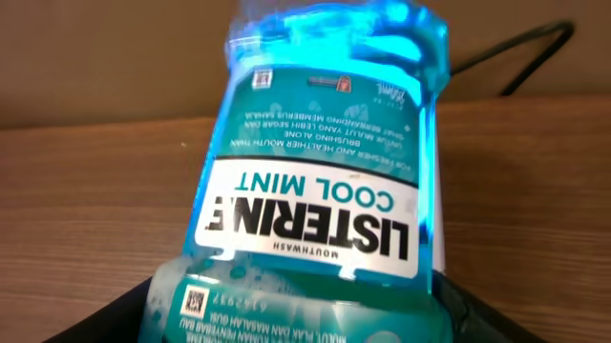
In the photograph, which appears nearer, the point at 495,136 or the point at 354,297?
the point at 354,297

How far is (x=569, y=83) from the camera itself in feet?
0.676

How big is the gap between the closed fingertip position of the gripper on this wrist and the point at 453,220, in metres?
0.125

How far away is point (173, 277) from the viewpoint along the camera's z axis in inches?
2.69

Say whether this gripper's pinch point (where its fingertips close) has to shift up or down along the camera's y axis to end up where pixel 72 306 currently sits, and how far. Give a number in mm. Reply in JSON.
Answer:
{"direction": "down", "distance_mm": 58}

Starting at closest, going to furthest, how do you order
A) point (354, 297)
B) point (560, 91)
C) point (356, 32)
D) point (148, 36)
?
point (354, 297), point (356, 32), point (560, 91), point (148, 36)

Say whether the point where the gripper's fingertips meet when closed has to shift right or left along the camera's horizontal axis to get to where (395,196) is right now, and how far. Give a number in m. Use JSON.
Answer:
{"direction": "right", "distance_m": 0.025}

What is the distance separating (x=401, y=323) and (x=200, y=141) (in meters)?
0.247

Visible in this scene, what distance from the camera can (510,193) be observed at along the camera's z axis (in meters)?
0.182

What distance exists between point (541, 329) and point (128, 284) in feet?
0.787

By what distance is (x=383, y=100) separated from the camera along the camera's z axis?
3.53 inches

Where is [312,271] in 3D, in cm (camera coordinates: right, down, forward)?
(0.2, 2.3, 7.2)

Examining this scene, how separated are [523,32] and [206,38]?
0.697 feet

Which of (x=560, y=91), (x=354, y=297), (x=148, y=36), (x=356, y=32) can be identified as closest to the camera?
(x=354, y=297)

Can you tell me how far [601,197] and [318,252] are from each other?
188 mm

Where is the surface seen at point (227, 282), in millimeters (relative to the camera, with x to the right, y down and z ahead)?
(-16, 24, 67)

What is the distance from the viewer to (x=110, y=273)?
0.218 m

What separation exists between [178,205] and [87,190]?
0.105 meters

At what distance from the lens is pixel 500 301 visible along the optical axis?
0.153 metres

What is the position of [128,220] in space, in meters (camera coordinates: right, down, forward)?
(-0.138, 0.040, 0.243)

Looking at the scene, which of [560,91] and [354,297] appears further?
[560,91]

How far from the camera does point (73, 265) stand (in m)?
0.231

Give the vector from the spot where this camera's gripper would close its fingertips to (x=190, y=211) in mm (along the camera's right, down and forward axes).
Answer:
(-84, -3, 138)

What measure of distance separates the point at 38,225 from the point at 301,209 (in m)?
0.299

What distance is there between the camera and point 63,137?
33.8 cm

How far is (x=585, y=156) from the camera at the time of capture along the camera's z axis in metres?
0.185

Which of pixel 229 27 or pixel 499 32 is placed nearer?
pixel 499 32
